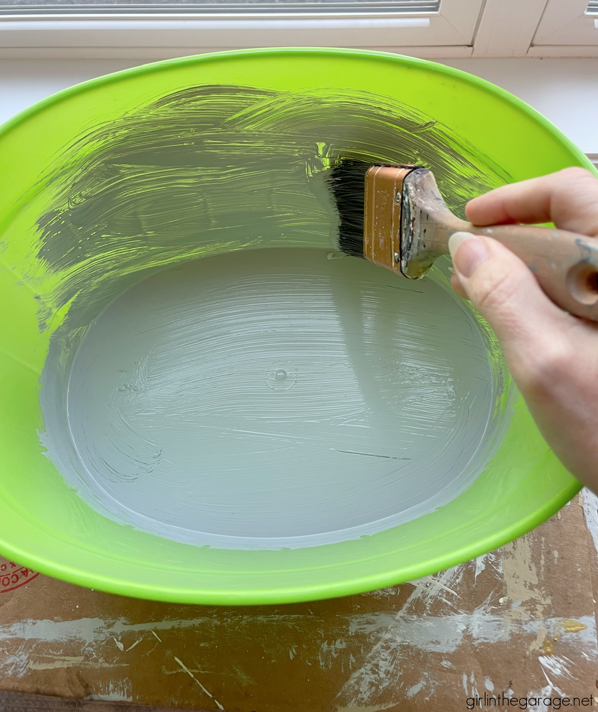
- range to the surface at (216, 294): 356 mm.
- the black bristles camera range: 328 mm.
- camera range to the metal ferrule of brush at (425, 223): 255 mm.
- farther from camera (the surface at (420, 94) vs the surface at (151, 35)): The surface at (151, 35).
